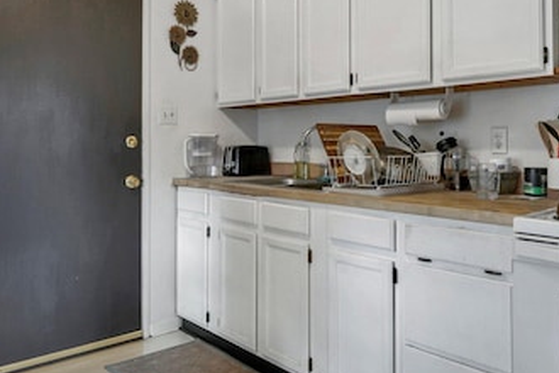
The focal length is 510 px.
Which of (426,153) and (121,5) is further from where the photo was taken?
(121,5)

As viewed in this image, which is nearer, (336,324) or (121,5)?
(336,324)

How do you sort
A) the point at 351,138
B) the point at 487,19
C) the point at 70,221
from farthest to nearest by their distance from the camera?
the point at 70,221
the point at 351,138
the point at 487,19

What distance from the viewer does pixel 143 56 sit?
306cm

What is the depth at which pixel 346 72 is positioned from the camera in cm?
246

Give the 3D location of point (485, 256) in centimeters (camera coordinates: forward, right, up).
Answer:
(156, 65, -22)

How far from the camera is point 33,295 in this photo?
9.06 feet

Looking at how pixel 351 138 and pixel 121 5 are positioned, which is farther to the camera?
pixel 121 5

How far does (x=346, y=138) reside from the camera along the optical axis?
225cm

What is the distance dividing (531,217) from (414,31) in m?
1.07

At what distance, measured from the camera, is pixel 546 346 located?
132cm

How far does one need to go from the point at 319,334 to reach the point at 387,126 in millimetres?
1144

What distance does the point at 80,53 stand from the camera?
2837 mm

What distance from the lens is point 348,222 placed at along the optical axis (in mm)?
2030

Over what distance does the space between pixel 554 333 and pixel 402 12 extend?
4.72 ft

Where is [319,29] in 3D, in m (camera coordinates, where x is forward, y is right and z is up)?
(2.58, 0.21, 0.81)

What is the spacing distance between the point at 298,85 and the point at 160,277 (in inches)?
56.2

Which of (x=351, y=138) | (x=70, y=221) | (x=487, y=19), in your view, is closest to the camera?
(x=487, y=19)

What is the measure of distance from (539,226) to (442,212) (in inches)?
15.1

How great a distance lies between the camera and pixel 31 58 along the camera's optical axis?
2.69m

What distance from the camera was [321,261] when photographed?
2169mm

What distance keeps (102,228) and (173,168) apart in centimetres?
54

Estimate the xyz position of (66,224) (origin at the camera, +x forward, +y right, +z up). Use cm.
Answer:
(284, -112, -20)
